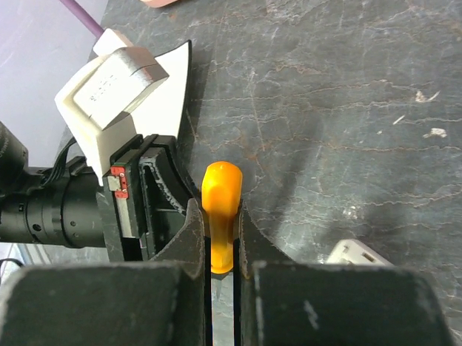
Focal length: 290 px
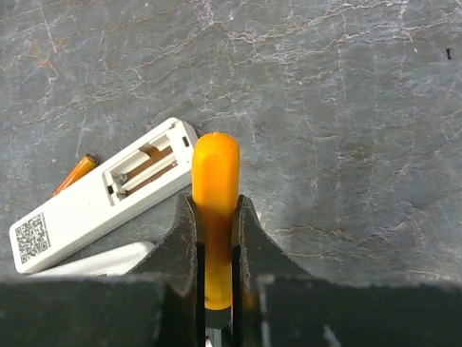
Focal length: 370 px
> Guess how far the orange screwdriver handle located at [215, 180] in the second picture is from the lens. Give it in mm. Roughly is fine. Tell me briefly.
The orange screwdriver handle located at [215, 180] in the second picture sits about 119 millimeters away.
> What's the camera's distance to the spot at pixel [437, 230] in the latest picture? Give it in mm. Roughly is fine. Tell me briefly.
That's 170 millimeters.
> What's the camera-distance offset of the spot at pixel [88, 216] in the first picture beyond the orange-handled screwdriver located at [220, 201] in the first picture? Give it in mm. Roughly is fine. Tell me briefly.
Close to 63 millimeters.
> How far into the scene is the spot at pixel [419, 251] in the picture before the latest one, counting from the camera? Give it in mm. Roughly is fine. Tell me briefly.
Close to 165 millimeters.
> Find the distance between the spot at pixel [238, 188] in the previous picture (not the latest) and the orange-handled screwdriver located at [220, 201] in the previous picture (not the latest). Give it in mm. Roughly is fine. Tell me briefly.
I'd say 9 millimeters.
